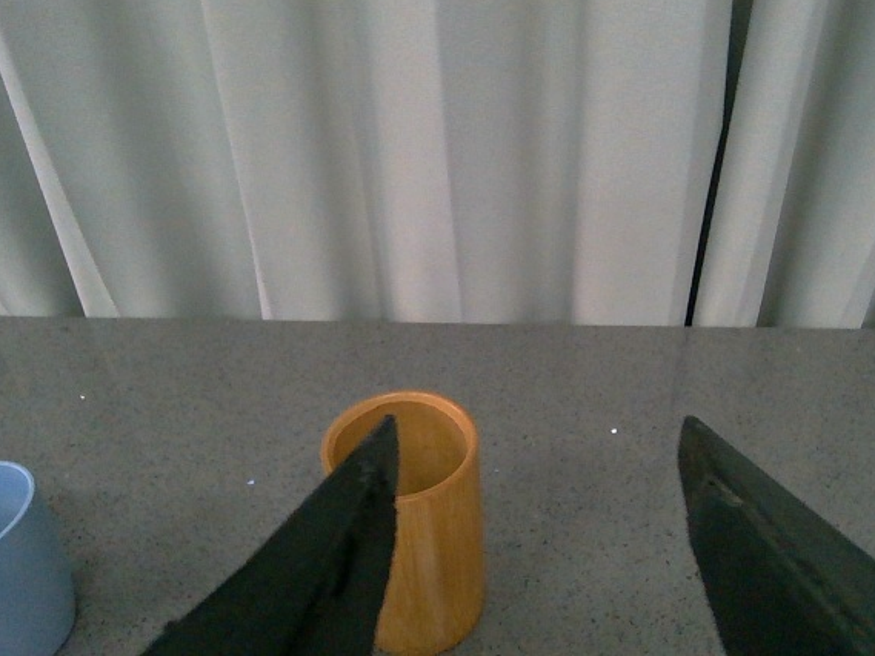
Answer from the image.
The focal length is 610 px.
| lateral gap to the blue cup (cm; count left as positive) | 23.8 |
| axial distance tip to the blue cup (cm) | 12.1 |
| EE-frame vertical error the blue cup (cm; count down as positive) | 20.5 |
